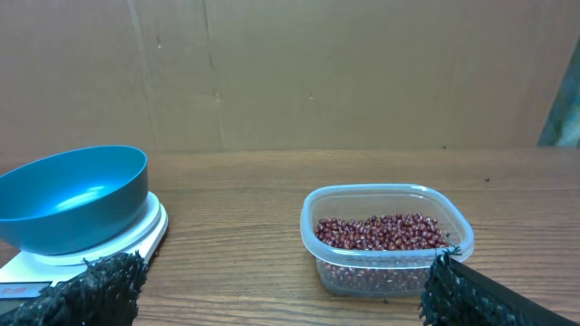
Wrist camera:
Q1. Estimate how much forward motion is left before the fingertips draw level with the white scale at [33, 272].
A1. The white scale at [33, 272]: 16.1 cm.

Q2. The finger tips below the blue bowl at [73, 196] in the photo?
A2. Yes.

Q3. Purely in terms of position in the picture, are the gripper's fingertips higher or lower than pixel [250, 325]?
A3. In the picture, the gripper's fingertips appear higher than pixel [250, 325].

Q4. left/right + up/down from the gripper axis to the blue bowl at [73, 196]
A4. The sideways and vertical offset from the gripper's axis to the blue bowl at [73, 196] is 29.3 cm to the left and 13.7 cm down.

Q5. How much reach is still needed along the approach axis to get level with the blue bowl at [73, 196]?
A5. Around 26.9 cm forward.

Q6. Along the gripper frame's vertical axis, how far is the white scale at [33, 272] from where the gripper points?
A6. For the arm to point straight at the white scale at [33, 272], its up/down shift in gripper coordinates is 16.6 cm down.

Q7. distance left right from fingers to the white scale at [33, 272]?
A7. About 27.3 cm to the left, I think.

